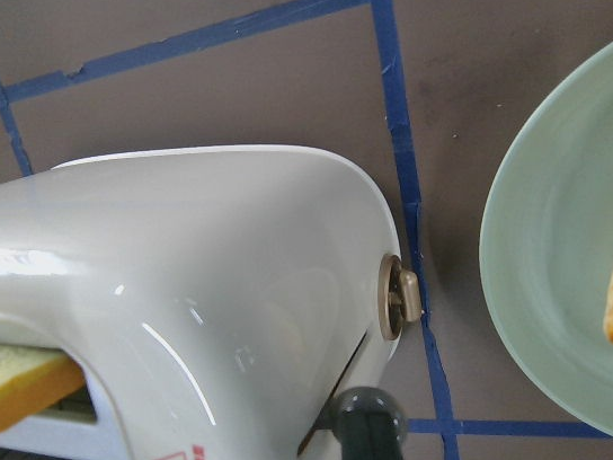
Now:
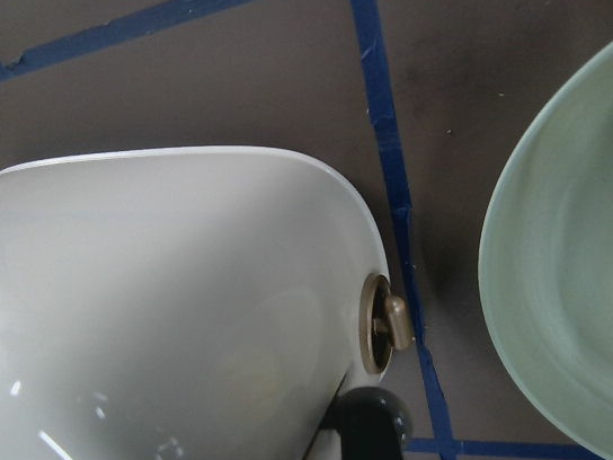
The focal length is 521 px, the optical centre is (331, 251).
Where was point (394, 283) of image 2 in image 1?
[405, 266]
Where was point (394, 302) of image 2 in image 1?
[408, 276]
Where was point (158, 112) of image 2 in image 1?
[201, 117]
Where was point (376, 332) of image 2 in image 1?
[391, 303]
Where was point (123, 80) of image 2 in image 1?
[172, 89]
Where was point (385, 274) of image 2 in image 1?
[399, 255]
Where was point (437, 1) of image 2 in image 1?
[447, 28]
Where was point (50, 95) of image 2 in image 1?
[104, 101]
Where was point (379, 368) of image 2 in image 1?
[393, 334]
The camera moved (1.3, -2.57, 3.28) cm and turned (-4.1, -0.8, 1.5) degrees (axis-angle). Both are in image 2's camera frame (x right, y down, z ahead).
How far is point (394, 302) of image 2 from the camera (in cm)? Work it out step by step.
Match in image 1: (408, 276)
Lens distortion: small
With the camera's turn undone = (408, 276) rotated by (4.1, 0.8, -1.5) degrees = (416, 237)
Disparity in y = 237 - 302 = -65 px
Pixels from centre = 237 - 251 = -14 px
Depth = (focal length * move down - pixels from centre * move ahead) / disparity = (521 * (-2.57) - (-14) * 3.28) / (-65) = (-1338.97 - (-45.92)) / (-65) = -1293.05 / (-65) = 19.9 cm
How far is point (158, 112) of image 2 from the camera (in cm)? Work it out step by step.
Match in image 1: (201, 117)
Lens distortion: small
With the camera's turn undone = (201, 117) rotated by (4.1, 0.8, -1.5) degrees = (202, 80)
Disparity in x = 202 - 158 = 44 px
Pixels from centre = 202 - 331 = -129 px
Depth = (focal length * move right - pixels from centre * move ahead) / disparity = (521 * 1.3 - (-129) * 3.28) / 44 = (677.3 - (-423.12)) / 44 = 1100.42 / 44 = 25.0 cm
